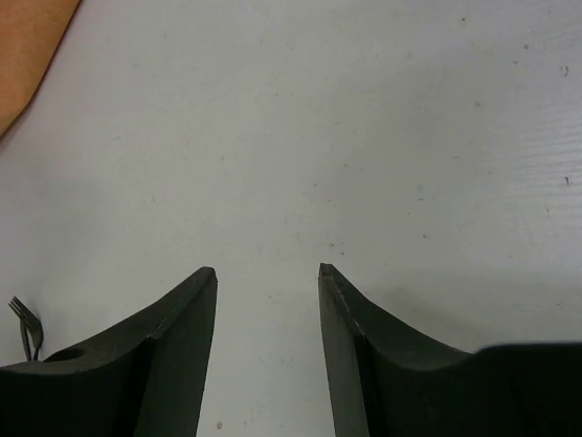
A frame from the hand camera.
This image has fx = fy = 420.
<question>i need the depth for the surface at (258, 292)
Use inches. Digits only.</question>
<answer>9.7</answer>
<question>If I'm looking through this camera, how far away is the surface at (530, 139) in inches? Digits only.</question>
<answer>6.6</answer>
<question>How far is the surface at (498, 331) from me, looking through this camera in inches? Digits only.</question>
<answer>6.7</answer>
<question>How long would a straight line from the surface at (496, 53) to the surface at (258, 292) be in inches? Digits only.</question>
<answer>6.8</answer>
<question>In this image, is the surface at (496, 53) over 9.2 inches away from the camera? (yes/no)</question>
<answer>No.</answer>
<question>Judge whether the surface at (401, 331) lies more than 2 inches away from the camera. (yes/no)</question>
<answer>Yes.</answer>
<question>Let me know the depth of the surface at (207, 204). Use inches. Digits only.</question>
<answer>10.8</answer>
<question>Could you tell me how far apart the surface at (207, 204) and the surface at (67, 300) really are in inches? Digits only.</question>
<answer>8.8</answer>
